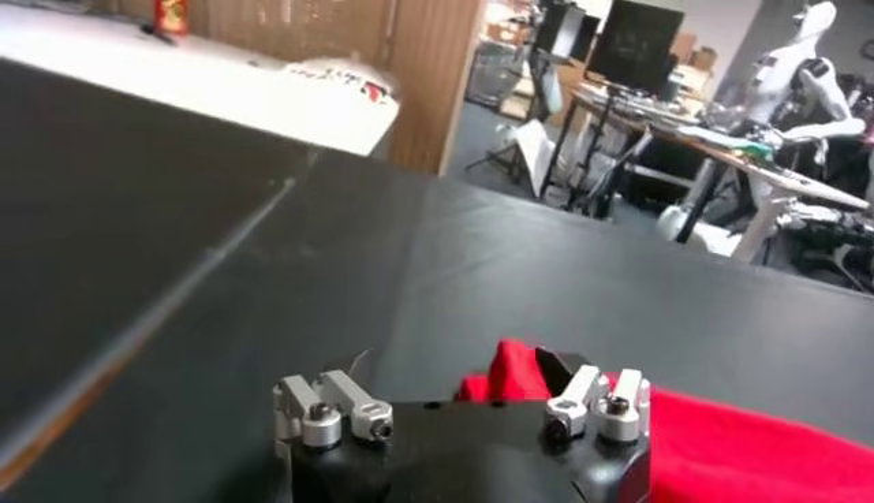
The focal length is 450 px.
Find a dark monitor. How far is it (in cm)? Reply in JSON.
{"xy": [632, 49], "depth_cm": 201.9}
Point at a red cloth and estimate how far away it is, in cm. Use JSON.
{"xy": [732, 454], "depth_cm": 27.5}
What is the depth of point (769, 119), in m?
2.531
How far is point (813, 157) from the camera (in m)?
2.676
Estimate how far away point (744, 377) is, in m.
0.378
